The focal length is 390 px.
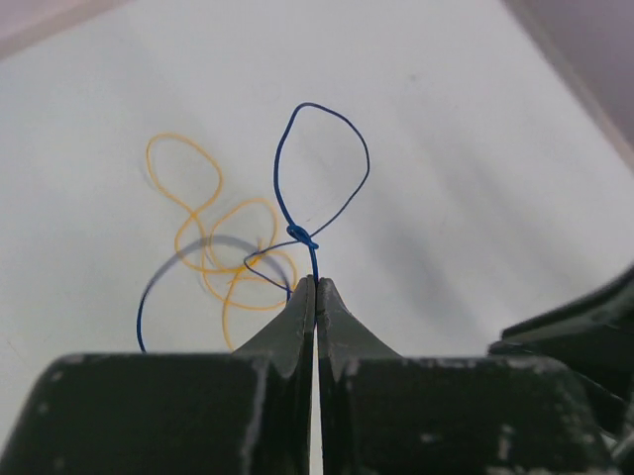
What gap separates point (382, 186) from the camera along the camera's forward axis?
424 mm

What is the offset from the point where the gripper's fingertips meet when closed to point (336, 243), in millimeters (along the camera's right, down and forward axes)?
(18, -14, 256)

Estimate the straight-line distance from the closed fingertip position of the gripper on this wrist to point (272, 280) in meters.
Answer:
0.246

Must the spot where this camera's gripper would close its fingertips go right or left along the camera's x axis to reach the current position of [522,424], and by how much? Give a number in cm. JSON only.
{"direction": "right", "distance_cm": 1.8}

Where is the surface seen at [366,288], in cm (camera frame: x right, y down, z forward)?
(4.7, 5.0, 40.3)

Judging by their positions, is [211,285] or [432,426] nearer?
[432,426]

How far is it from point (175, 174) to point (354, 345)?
35.7cm

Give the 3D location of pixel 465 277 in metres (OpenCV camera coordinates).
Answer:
(0.158, 0.040, 0.421)

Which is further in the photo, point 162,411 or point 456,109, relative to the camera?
point 456,109

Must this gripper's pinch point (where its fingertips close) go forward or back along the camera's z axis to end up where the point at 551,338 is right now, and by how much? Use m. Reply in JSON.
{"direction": "forward", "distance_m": 0.077}

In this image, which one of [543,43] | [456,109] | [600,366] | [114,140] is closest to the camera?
[600,366]

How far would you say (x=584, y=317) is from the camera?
0.715ft

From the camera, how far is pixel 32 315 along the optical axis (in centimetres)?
35.3

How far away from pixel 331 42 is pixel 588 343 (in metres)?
0.393

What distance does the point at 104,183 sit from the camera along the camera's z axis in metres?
0.381

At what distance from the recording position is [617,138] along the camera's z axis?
0.483 metres

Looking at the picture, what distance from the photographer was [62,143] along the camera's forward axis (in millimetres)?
381

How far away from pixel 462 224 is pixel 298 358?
39.2 cm

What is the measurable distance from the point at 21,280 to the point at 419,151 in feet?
1.383

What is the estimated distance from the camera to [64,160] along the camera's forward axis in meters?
0.379

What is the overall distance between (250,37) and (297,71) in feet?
0.216

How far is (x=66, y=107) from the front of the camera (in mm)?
388

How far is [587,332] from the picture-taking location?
21.0 centimetres

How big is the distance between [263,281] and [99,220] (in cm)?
17.0

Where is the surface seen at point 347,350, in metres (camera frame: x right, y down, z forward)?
(0.006, 0.023, 0.080)

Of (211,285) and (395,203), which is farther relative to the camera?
(395,203)

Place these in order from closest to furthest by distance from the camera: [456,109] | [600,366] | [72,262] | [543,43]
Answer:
[600,366] < [72,262] < [456,109] < [543,43]
